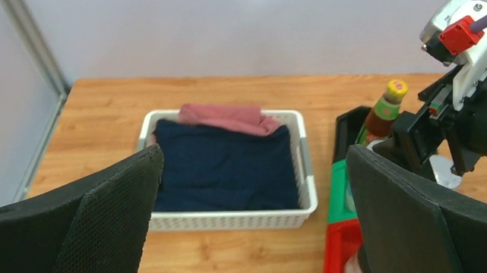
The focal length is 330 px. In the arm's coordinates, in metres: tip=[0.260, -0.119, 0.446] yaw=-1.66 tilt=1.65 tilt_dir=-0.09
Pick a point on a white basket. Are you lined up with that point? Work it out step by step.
White basket: at (246, 220)
Where the gripper would land if lowered straight down: below the picture
Error right in the picture ≈ -0.004 m
Error up in the picture ≈ 0.146 m
Picture right, in the arm's axes = (cos(yaw), sin(yaw)) = (cos(-1.66), sin(-1.66)) = (-0.089, -0.996)
Picture up, in the arm's axes = (-sin(yaw), cos(yaw)) = (0.996, -0.089)
Move = error right × picture right + error up × picture up = -0.004 × (-0.089, -0.996) + 0.146 × (0.996, -0.089) = (0.146, -0.009) m
Target = tip + move = (0.260, -0.119) + (0.146, -0.009) = (0.406, -0.128) m
Length of the move = √(0.146² + (-0.009)²) = 0.146 m
Lined up (within 0.02 m)? 0.146 ≥ 0.02, so no
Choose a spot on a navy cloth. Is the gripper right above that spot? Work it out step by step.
Navy cloth: at (229, 171)
Where the gripper would land if lowered straight down: below the picture
Error right in the picture ≈ -0.038 m
Error up in the picture ≈ 0.230 m
Picture right, in the arm's axes = (cos(yaw), sin(yaw)) = (cos(-1.66), sin(-1.66)) = (-0.089, -0.996)
Picture up, in the arm's axes = (-sin(yaw), cos(yaw)) = (0.996, -0.089)
Move = error right × picture right + error up × picture up = -0.038 × (-0.089, -0.996) + 0.230 × (0.996, -0.089) = (0.232, 0.017) m
Target = tip + move = (0.260, -0.119) + (0.232, 0.017) = (0.492, -0.102) m
Length of the move = √(0.232² + 0.017²) = 0.233 m
Lined up (within 0.02 m)? 0.233 ≥ 0.02, so no
